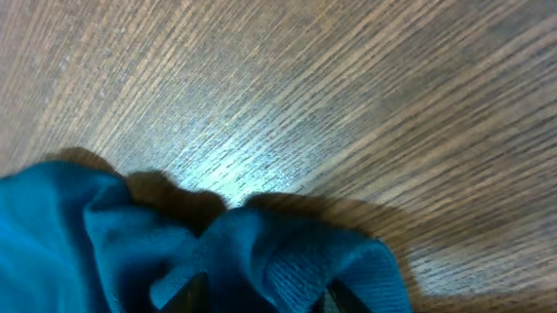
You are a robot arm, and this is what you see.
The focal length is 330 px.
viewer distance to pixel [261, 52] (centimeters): 10.0
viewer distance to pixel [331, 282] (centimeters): 8.3
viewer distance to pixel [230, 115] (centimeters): 10.9
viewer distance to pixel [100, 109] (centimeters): 13.4
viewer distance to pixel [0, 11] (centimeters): 14.5
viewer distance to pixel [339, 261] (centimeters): 8.4
